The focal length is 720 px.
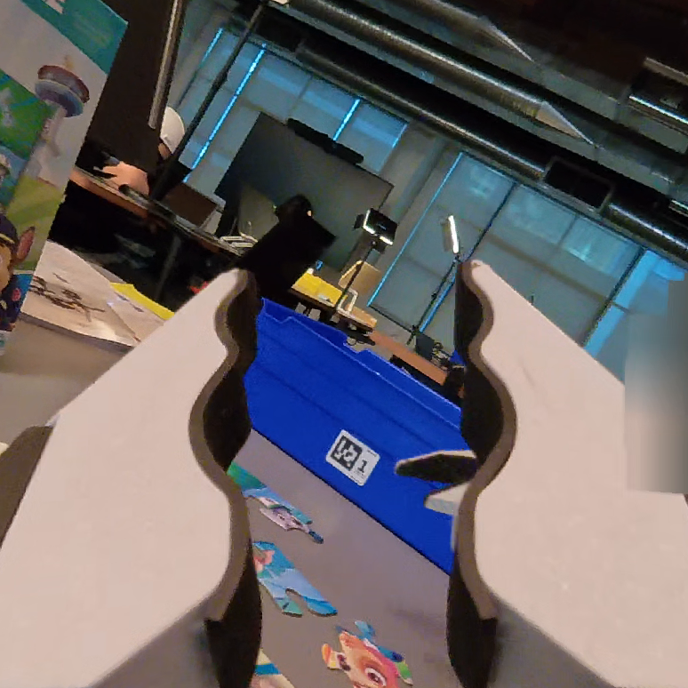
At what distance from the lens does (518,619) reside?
0.069 metres

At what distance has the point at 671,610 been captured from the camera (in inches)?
2.72

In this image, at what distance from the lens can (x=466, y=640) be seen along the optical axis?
3.14 inches

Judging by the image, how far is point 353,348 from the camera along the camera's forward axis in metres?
0.830

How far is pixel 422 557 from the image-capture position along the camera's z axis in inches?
21.99

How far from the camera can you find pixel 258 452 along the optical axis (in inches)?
22.68
